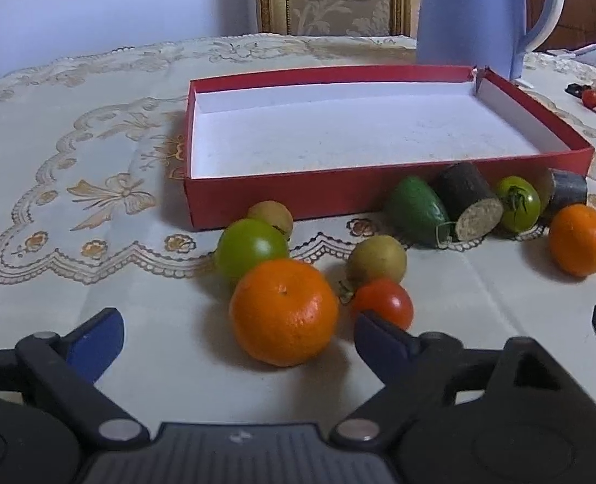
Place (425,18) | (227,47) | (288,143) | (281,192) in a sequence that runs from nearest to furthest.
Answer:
(281,192) → (288,143) → (425,18) → (227,47)

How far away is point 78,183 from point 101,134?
92mm

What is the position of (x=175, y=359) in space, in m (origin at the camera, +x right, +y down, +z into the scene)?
(-0.051, 0.051, 0.163)

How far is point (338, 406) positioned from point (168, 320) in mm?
86

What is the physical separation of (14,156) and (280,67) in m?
0.34

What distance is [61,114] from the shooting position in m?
0.39

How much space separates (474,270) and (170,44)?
61.7cm

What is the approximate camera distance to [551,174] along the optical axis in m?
0.23

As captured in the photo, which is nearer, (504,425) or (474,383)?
(504,425)

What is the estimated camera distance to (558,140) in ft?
0.99

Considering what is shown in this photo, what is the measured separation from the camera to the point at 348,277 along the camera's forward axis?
0.626 ft

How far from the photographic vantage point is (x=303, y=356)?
15.2 cm

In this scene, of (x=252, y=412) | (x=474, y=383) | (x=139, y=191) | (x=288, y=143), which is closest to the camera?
(x=474, y=383)

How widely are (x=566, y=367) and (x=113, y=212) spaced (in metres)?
0.27

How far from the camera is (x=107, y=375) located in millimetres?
152

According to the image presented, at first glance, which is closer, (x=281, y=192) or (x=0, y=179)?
(x=281, y=192)

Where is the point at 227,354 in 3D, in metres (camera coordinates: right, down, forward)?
(-0.029, 0.048, 0.167)

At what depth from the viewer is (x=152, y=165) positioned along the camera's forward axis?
0.944 ft

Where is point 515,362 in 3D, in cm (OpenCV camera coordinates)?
(4.9, 2.7, 7.9)

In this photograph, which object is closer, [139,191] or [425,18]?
[139,191]

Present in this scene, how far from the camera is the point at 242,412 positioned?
146mm

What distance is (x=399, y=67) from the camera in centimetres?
38.0

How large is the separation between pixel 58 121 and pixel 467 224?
0.40 meters
